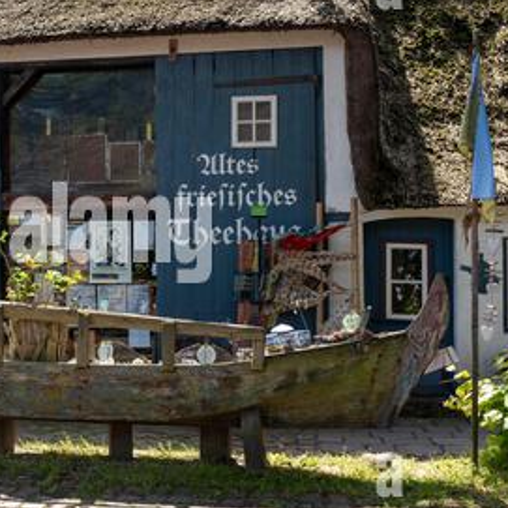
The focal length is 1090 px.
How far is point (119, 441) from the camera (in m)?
8.20
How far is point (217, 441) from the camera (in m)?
8.12
